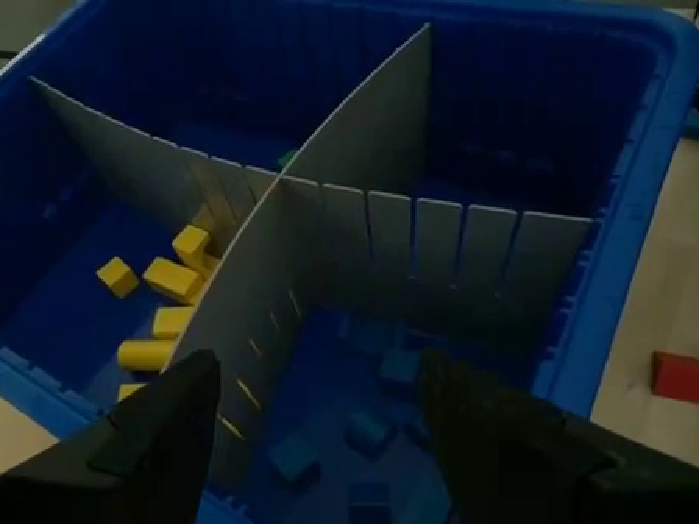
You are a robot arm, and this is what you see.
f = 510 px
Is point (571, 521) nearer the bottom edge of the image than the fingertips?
Yes.
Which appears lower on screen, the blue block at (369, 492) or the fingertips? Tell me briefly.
In the camera image, the blue block at (369, 492) appears lower than the fingertips.
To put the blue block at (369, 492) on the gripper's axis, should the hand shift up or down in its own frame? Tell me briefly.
Go down.
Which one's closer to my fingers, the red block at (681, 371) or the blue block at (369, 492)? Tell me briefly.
the blue block
